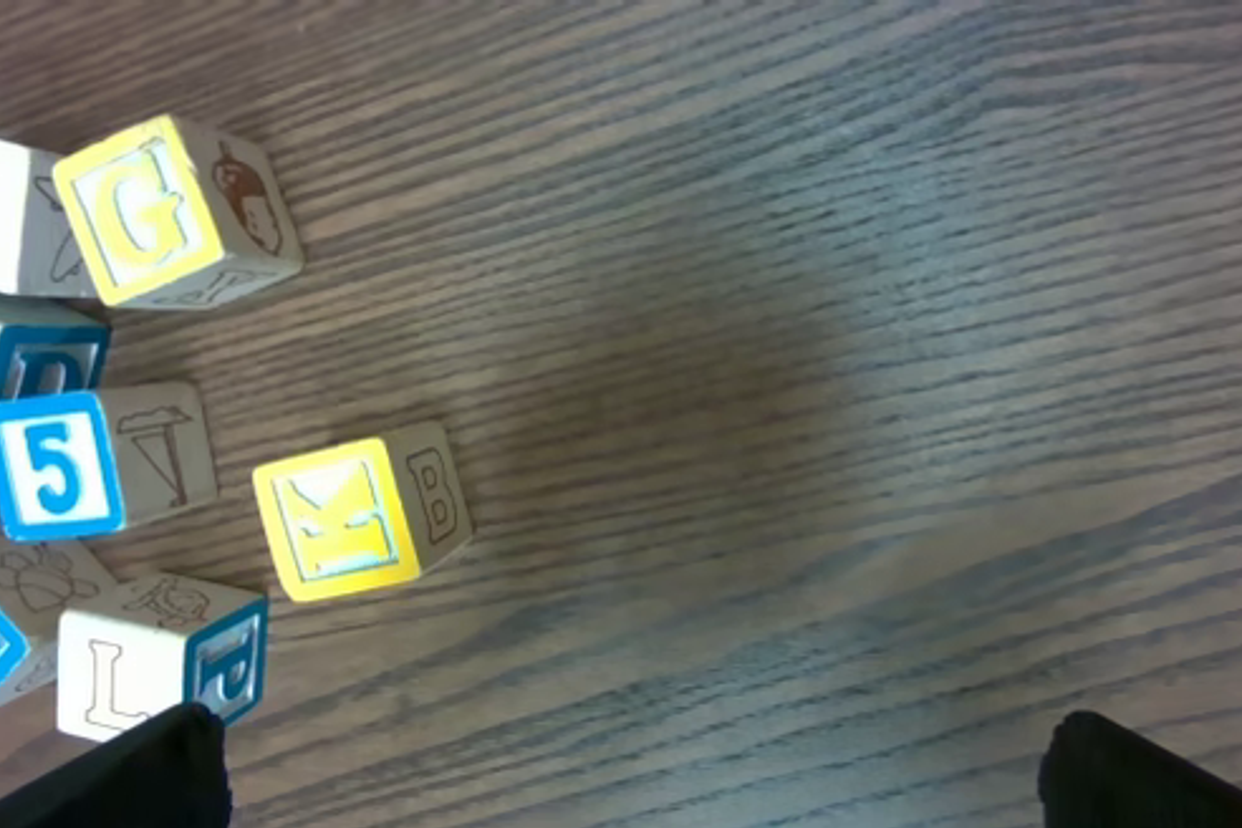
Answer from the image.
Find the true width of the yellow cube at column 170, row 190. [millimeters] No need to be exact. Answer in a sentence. Width-wise, the yellow cube at column 170, row 190 comes in at 41 mm.
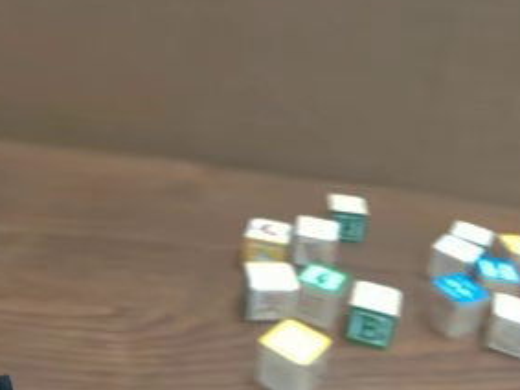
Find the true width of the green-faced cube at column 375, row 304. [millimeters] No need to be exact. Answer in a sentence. Width-wise, the green-faced cube at column 375, row 304 comes in at 31 mm.
